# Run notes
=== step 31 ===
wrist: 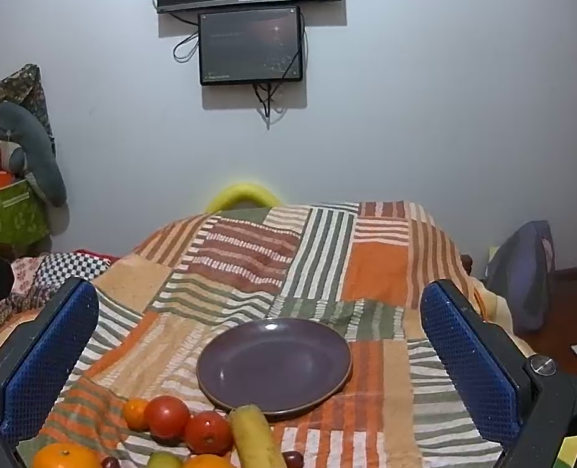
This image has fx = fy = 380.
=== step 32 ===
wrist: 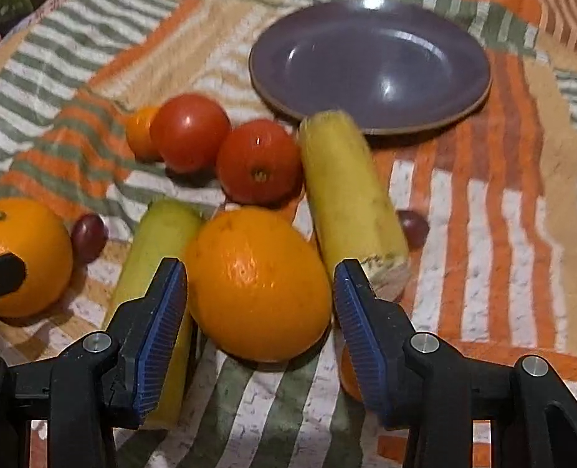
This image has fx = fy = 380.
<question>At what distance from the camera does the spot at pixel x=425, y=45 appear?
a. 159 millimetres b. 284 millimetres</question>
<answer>b</answer>
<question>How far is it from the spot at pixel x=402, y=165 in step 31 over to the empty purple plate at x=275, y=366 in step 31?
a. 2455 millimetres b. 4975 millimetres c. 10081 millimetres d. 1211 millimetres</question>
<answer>d</answer>
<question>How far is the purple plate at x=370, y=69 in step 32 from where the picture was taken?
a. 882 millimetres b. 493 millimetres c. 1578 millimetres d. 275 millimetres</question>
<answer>d</answer>
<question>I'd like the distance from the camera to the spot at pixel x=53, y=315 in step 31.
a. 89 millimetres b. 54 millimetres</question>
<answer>a</answer>
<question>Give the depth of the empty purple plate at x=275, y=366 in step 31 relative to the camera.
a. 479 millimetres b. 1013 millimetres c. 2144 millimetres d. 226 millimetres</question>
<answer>a</answer>
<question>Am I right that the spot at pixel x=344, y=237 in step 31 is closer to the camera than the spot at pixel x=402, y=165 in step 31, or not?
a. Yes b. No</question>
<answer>a</answer>
